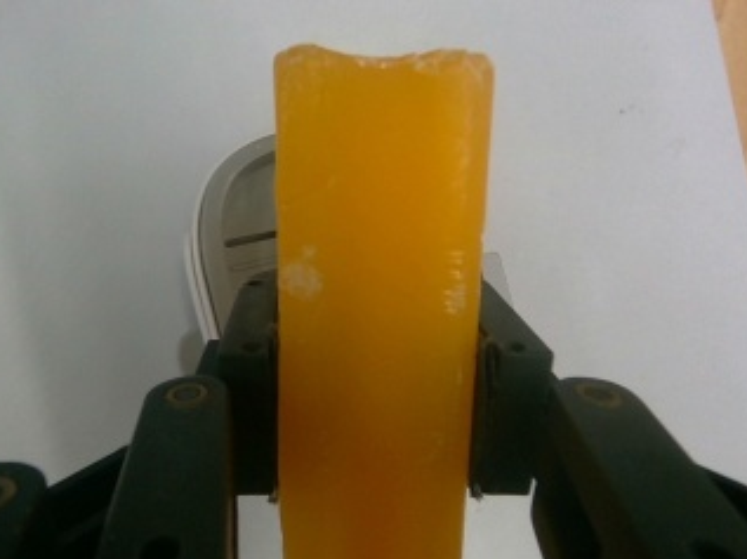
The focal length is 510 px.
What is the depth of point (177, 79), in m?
0.20
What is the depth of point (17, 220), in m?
0.20
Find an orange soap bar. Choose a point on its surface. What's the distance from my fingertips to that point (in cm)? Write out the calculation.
Where the fingertips would meet: pixel (357, 312), depth ~ 11.2 cm
Orange soap bar: pixel (382, 119), depth ~ 6.8 cm
Forward = object depth - fingertip depth = 6.8 - 11.2 = -4.4 cm
Right of the fingertips ~ 0.0 cm
Down from the fingertips ~ -2.8 cm
Total distance = sqrt(forward**2 + right**2 + down**2) = sqrt((-4.4)**2 + 0.0**2 + (-2.8)**2) = 5.2 cm
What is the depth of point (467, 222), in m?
0.07
